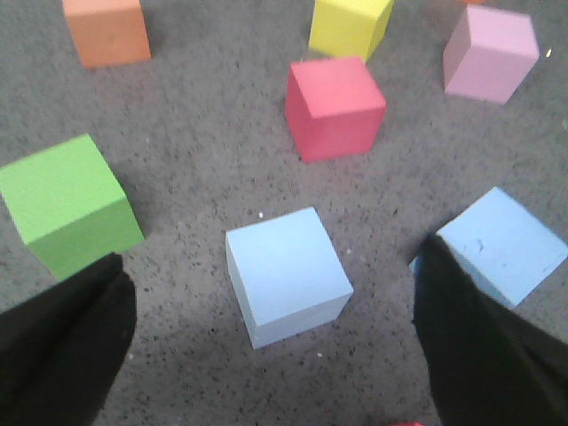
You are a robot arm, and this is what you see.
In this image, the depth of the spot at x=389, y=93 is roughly 420 mm.
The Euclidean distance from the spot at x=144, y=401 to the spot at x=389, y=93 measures 328 mm.
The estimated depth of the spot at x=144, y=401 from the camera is 261 mm.
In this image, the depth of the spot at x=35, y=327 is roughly 67 mm.
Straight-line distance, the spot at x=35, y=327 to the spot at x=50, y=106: 361 mm.
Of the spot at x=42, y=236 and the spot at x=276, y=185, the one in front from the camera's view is the spot at x=42, y=236.
